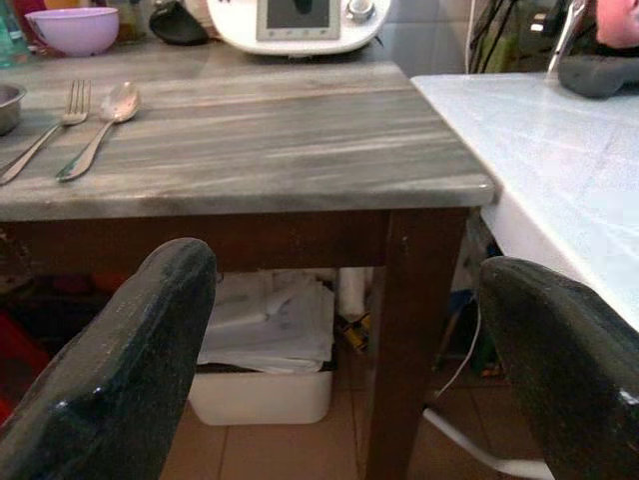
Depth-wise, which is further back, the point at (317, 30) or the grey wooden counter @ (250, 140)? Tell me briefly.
The point at (317, 30) is more distant.
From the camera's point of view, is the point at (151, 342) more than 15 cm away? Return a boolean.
false
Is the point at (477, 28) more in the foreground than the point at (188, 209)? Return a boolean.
false
